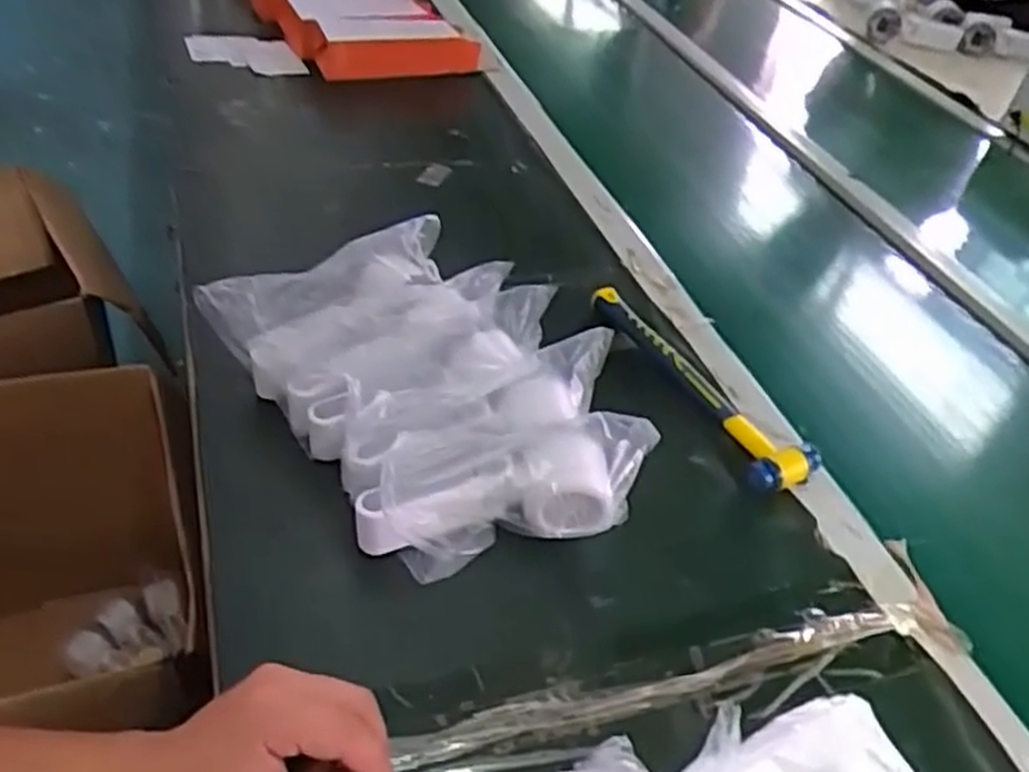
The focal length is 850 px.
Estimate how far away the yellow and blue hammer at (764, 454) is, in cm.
68.7
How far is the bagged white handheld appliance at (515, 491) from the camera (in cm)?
55.1
